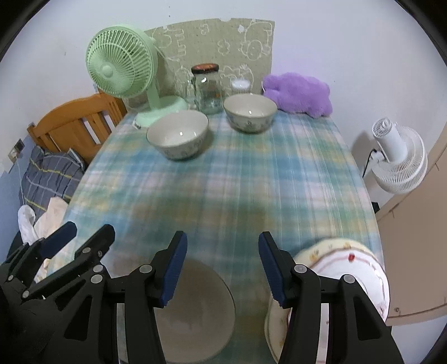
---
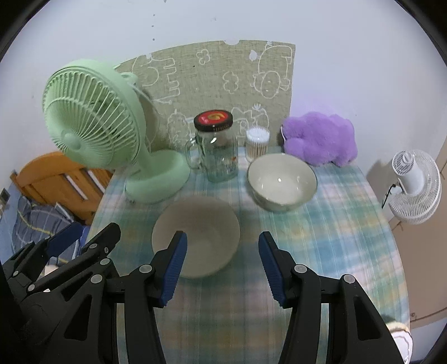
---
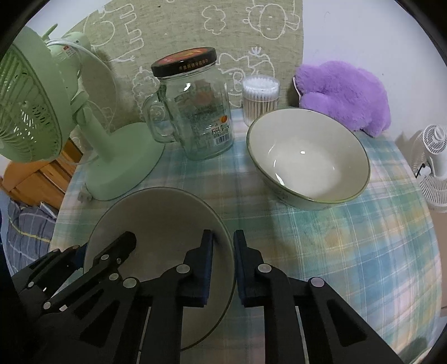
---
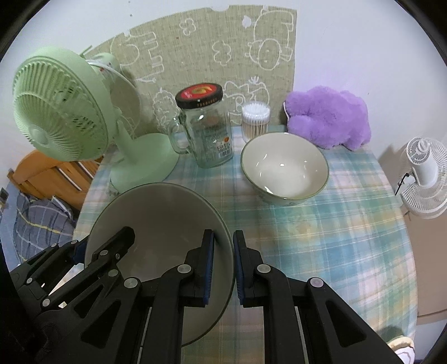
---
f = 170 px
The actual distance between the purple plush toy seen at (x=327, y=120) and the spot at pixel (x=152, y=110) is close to 0.386 metres.
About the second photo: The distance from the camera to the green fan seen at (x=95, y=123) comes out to 0.162 metres.
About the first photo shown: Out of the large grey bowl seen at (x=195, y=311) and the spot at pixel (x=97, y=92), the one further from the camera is the spot at pixel (x=97, y=92).
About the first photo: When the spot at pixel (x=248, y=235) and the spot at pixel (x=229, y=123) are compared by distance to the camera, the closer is the spot at pixel (x=248, y=235).
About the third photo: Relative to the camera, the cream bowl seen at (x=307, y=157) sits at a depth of 0.184 metres.
